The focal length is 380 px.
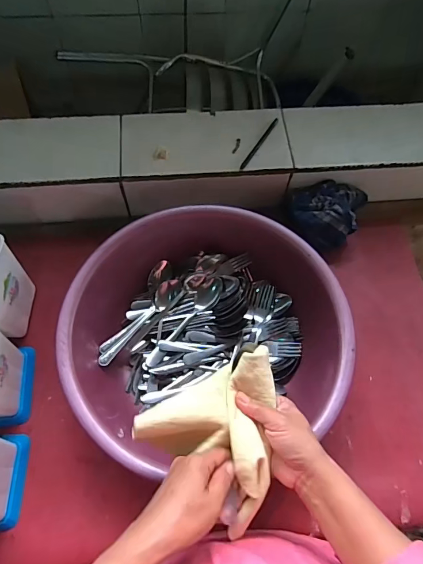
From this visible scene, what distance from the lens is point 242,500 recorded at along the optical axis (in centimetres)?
39.1

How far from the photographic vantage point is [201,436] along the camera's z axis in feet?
1.27

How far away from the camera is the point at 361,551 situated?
33.9 centimetres

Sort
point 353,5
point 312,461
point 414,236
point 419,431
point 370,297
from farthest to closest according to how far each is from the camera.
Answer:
point 353,5
point 414,236
point 370,297
point 419,431
point 312,461

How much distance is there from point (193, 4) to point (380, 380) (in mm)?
1382

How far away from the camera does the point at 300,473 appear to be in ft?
1.23

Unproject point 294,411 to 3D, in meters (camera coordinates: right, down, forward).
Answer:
(0.086, 0.135, 0.399)

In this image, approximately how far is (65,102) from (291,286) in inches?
54.77

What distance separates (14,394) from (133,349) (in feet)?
0.61

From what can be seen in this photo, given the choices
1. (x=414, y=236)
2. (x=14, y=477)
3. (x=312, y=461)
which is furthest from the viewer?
(x=414, y=236)

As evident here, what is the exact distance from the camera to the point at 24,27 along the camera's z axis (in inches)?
54.38

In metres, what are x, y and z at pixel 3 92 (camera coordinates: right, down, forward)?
(-0.687, -0.625, 1.263)

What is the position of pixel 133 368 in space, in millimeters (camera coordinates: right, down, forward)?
(-125, 138, 610)

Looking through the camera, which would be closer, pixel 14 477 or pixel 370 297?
pixel 14 477

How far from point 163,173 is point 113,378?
35.2 cm

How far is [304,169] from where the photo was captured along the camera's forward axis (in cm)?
67.9

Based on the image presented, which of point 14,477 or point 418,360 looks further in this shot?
point 418,360

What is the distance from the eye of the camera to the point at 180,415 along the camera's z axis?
37.7 cm

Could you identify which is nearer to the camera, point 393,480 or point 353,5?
point 393,480

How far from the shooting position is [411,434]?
58.3 cm

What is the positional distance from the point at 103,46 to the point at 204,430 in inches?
60.51

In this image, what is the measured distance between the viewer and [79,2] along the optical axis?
4.363ft

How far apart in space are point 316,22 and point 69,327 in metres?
1.45
